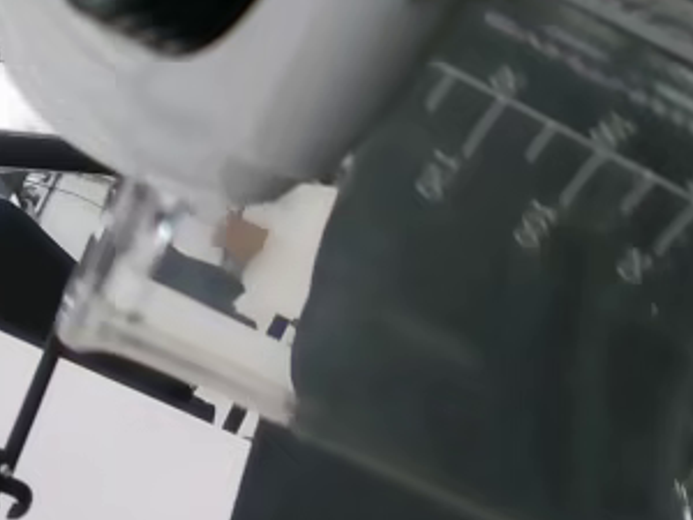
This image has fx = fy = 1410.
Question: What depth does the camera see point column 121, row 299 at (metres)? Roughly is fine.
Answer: It's 0.16 metres away.

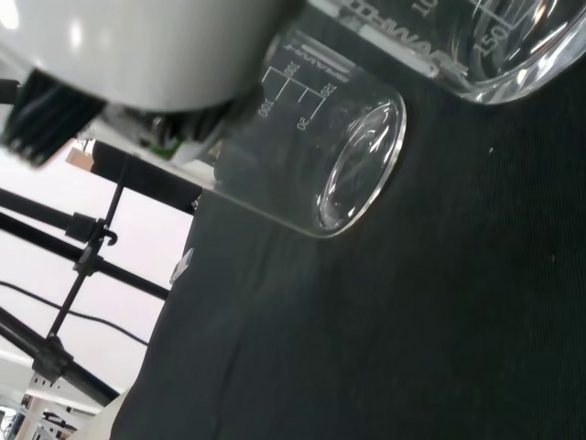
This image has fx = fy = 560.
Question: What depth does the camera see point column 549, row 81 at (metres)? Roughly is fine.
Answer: It's 0.13 metres away.

